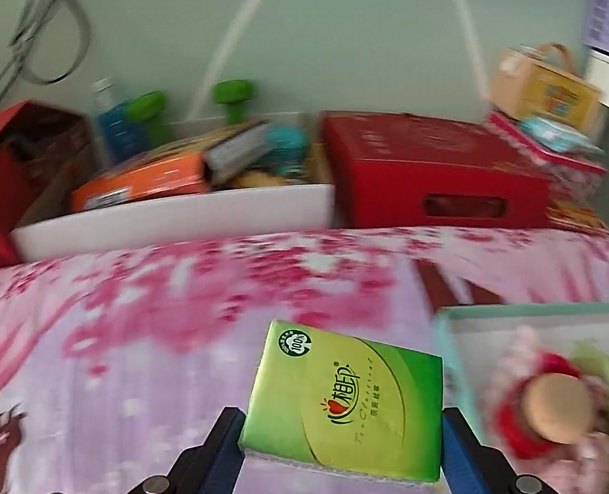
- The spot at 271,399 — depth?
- 4.0 in.
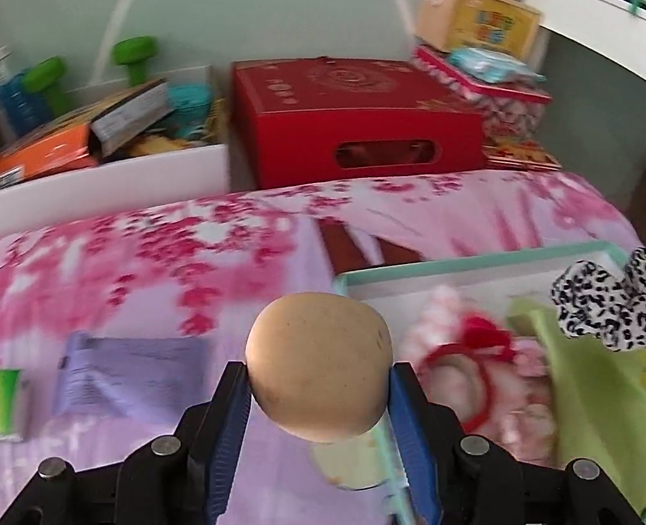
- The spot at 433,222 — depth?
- 14.0 in.
